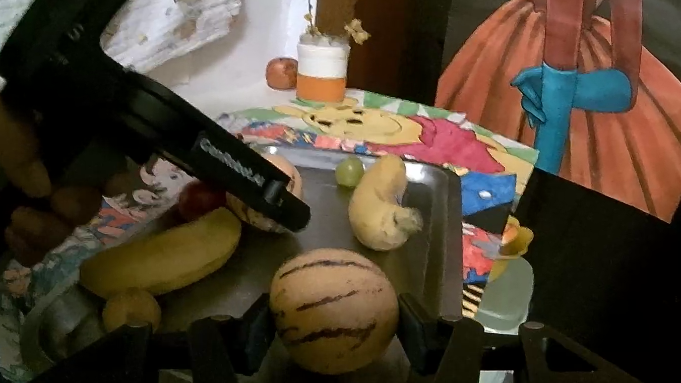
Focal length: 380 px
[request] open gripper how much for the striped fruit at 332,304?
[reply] 4.2 cm wide.
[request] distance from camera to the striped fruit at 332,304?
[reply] About 11.6 cm from the camera.
